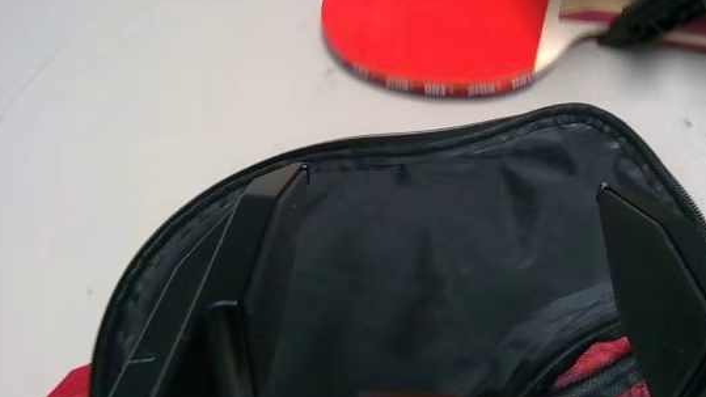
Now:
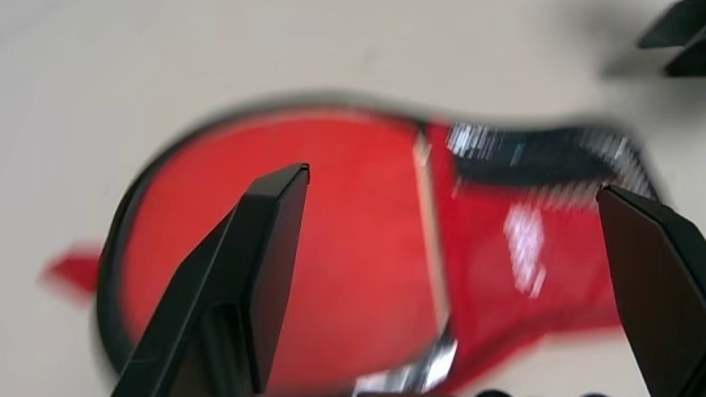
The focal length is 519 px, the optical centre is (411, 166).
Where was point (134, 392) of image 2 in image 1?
on the gripper
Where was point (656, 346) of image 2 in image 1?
on the gripper
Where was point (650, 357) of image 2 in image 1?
on the gripper
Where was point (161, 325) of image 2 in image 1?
on the gripper
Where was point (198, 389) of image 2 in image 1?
on the gripper
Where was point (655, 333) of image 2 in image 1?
on the gripper
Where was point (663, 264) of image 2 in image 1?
on the gripper
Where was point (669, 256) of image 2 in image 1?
on the gripper
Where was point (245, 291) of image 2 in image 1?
on the gripper
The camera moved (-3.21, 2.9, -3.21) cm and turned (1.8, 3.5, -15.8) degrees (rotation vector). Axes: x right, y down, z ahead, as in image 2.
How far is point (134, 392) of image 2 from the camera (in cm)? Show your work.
Match in image 1: it moves with the camera, so can't triangulate
Depth: about 6.3 cm
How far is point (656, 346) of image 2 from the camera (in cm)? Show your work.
Match in image 1: it moves with the camera, so can't triangulate
Depth: about 9.5 cm
